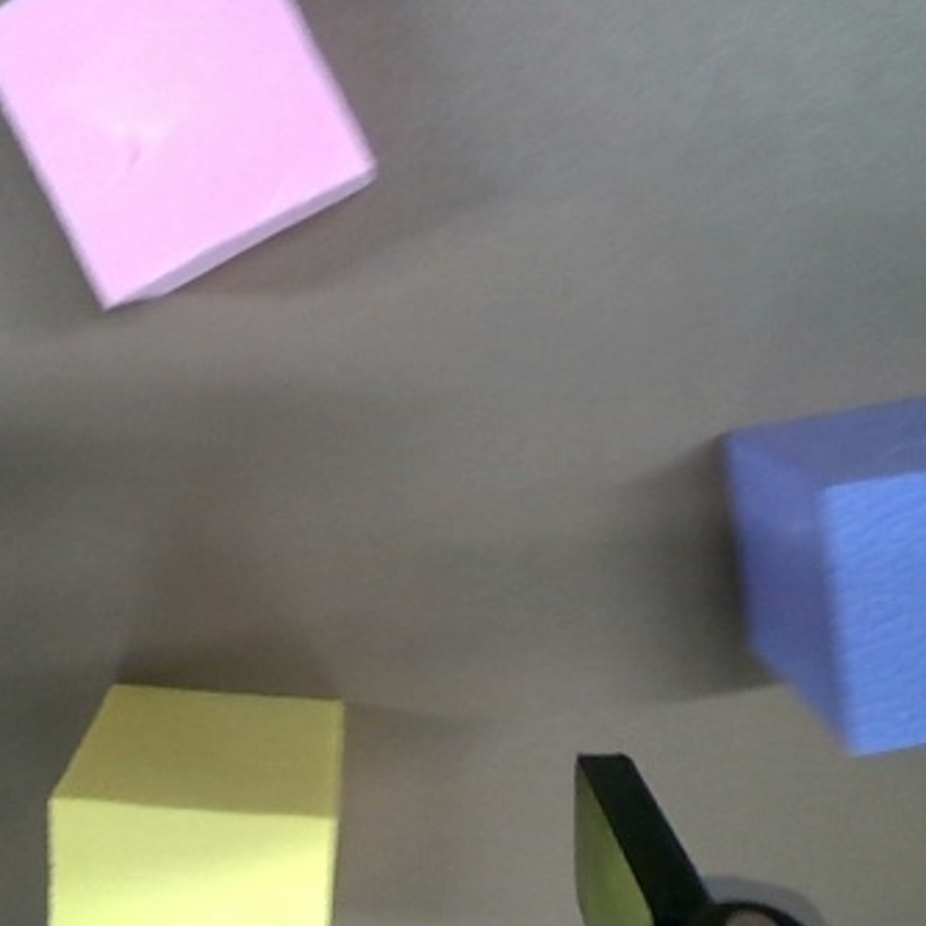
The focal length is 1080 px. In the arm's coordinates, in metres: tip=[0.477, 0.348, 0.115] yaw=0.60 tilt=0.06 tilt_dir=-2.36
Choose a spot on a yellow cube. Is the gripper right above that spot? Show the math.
Yellow cube: pixel (189, 896)
Where the gripper would land: (311, 558)
Gap right in the image ~ -0.023 m
Gap up in the image ~ -0.058 m
Image right, in the arm's axes = (cos(yaw), sin(yaw)) = (cos(0.60), sin(0.60)) = (0.825, 0.565)
Image up, in the arm's axes = (-sin(yaw), cos(yaw)) = (-0.565, 0.825)
Move = gap right * image right + gap up * image up = -0.023 * (0.825, 0.565) + (-0.058) * (-0.565, 0.825) = (0.014, -0.061) m
Goal = tip + move = (0.477, 0.348) + (0.014, -0.061) = (0.491, 0.287) m
Distance to move = sqrt(0.014**2 + (-0.061)**2) = 0.063 m
Lined up (within 0.02 m)? 0.063 >= 0.02, so no
